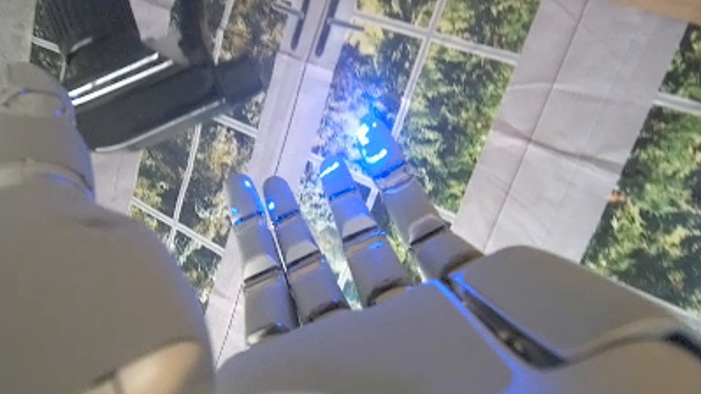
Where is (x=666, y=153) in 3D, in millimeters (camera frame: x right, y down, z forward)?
(352, -43, 476)

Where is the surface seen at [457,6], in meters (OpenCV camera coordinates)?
(0.138, -0.229, 0.544)

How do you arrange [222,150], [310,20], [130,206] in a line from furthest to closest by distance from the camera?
1. [130,206]
2. [222,150]
3. [310,20]

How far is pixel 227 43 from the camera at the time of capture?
0.651 m

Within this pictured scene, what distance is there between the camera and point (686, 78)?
475 millimetres

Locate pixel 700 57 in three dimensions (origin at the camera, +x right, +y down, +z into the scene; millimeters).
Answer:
(379, -138, 473)

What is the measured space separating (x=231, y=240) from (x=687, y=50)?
0.641 meters

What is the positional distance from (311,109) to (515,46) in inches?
11.16

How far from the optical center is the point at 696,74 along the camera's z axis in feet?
1.552

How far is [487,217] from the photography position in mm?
528

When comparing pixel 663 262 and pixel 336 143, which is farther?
pixel 336 143

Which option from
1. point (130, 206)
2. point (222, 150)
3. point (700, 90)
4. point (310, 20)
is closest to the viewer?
point (700, 90)

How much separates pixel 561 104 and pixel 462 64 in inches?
5.01

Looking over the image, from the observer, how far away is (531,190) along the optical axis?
51.5 centimetres

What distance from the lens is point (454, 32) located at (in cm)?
54.5

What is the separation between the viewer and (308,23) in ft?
1.984

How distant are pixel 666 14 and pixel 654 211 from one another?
0.655 feet

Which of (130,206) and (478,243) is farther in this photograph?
(130,206)

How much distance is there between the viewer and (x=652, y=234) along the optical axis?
47.9 cm

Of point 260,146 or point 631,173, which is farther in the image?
point 260,146

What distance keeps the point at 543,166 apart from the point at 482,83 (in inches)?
4.86

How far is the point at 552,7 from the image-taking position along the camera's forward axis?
514mm

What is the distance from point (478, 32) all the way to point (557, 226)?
247 millimetres
